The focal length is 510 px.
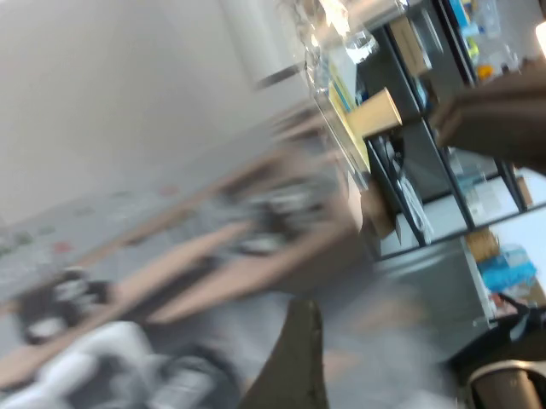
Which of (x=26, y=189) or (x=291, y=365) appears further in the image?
(x=26, y=189)

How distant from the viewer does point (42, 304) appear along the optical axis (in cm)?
23.9

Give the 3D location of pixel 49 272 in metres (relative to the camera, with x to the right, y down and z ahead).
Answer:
(-0.107, 0.029, 0.251)

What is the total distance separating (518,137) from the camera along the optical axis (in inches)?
7.19

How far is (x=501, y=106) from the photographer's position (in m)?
0.185

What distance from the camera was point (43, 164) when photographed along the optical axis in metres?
0.279

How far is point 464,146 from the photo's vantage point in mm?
191

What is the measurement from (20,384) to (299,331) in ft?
0.541

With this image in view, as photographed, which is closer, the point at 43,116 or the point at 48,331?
the point at 48,331

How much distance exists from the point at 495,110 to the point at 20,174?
0.722 feet

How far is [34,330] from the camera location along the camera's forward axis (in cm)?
22.9

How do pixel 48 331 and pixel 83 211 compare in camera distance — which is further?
pixel 83 211

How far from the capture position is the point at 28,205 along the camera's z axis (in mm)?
257

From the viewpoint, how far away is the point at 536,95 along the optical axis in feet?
0.597

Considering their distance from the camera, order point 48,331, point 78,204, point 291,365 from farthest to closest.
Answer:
point 78,204 → point 48,331 → point 291,365

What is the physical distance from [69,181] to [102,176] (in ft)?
0.099

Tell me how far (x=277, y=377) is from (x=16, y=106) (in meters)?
0.256

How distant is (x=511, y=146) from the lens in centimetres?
18.5

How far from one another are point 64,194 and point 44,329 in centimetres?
8.1

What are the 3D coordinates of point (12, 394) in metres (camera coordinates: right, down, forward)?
(-0.102, 0.073, 0.206)

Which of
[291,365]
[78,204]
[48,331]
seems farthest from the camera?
[78,204]

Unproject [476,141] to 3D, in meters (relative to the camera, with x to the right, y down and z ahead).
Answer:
(0.075, -0.025, 0.188)
